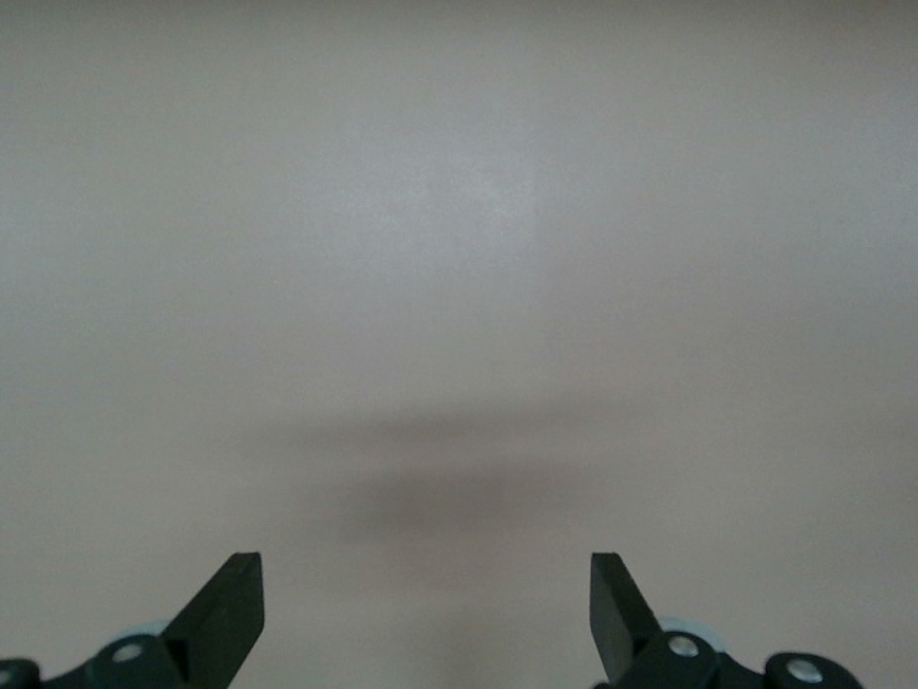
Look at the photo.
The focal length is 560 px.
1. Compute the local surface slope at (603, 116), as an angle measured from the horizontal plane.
0°.
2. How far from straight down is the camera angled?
7°.
